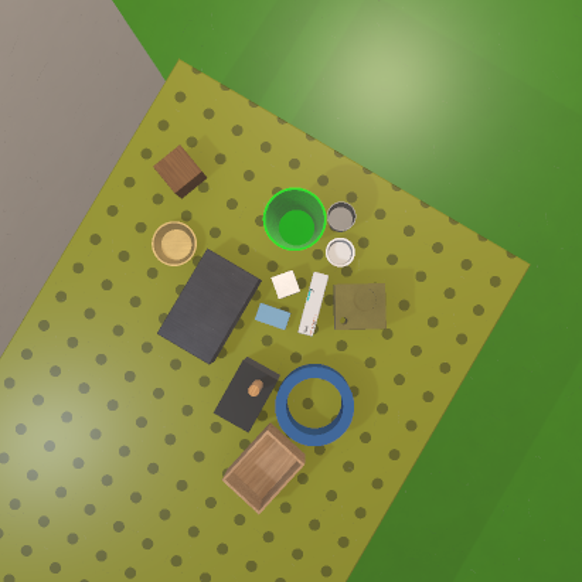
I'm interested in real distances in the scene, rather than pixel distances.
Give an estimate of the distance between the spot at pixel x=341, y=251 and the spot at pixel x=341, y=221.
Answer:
about 0.04 metres
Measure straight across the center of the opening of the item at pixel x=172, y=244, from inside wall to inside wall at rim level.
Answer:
about 0.06 metres
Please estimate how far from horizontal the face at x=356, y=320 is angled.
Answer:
about 0°
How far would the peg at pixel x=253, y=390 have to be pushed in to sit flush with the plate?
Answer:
about 0.06 metres
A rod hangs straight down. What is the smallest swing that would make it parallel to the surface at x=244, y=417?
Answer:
about 90°
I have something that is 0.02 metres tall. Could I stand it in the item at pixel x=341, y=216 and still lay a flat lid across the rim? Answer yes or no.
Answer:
yes
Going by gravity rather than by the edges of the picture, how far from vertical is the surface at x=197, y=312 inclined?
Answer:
about 90°
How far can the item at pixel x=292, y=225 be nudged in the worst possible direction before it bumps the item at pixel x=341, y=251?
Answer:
about 0.02 metres
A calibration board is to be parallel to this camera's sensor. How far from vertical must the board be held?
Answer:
about 88°
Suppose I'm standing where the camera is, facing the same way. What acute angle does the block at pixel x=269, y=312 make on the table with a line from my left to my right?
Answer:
about 19°
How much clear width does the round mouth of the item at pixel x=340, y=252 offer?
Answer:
about 0.03 metres
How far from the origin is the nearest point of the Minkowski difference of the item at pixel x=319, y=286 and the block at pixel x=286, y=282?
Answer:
about 0.01 metres
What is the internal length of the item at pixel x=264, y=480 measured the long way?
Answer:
about 0.08 metres
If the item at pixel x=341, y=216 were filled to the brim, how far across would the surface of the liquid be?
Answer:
about 0.04 metres
